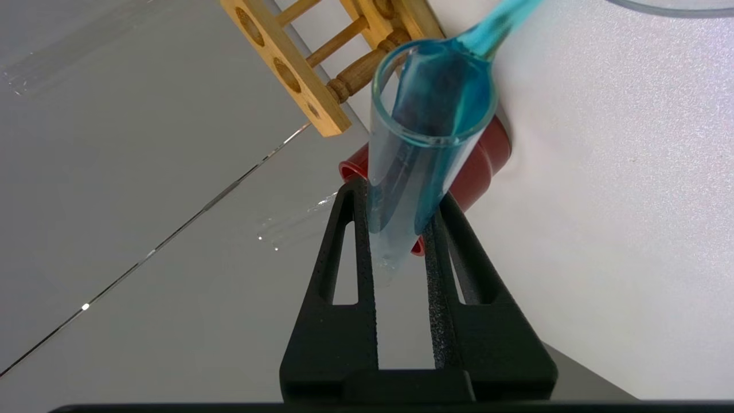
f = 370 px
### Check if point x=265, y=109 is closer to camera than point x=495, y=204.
No

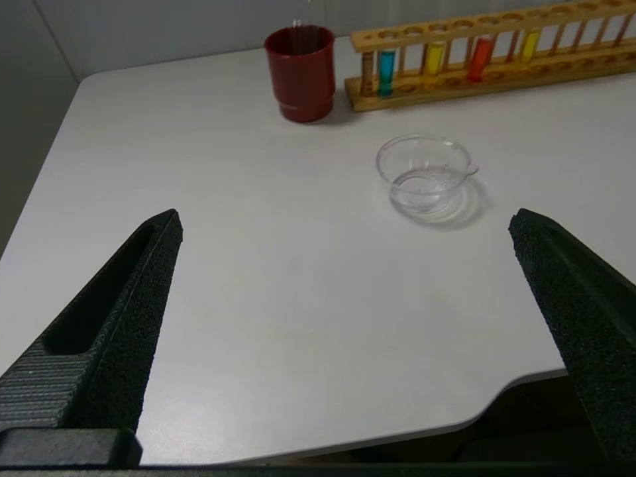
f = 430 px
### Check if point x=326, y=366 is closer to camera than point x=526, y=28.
Yes

